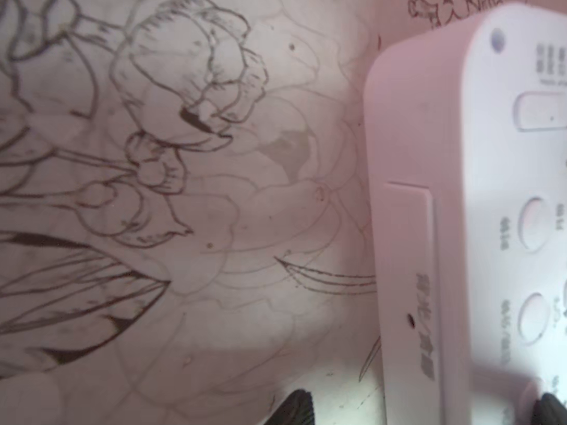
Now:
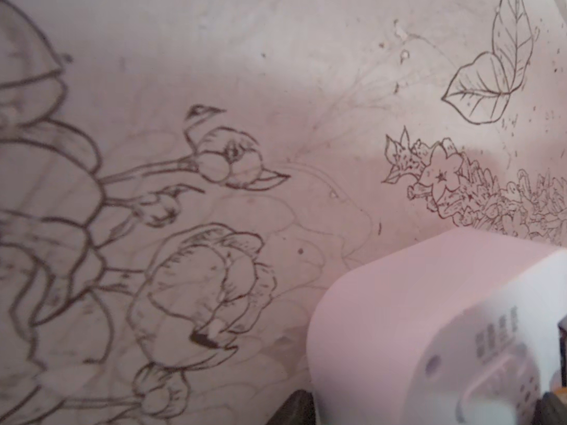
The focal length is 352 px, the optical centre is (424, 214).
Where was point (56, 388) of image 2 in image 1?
[45, 133]
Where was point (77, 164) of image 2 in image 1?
out of view
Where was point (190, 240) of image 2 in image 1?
[168, 5]
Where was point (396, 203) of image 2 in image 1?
[396, 17]
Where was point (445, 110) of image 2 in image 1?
out of view
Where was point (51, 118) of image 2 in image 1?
out of view
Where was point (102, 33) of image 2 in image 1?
out of view
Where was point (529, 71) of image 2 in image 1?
out of view
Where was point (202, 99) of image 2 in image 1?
out of view
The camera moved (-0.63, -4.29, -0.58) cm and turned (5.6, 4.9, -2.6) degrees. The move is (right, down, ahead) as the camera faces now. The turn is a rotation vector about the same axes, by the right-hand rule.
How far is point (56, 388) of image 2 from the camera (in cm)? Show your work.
In image 1: (45, 133)
Lens distortion: small, but non-square pixels can throw off triangulation
Depth by eye: about 6.8 cm
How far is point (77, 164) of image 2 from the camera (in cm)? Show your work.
In image 1: out of view, so can't triangulate
Depth by eye: about 6.7 cm
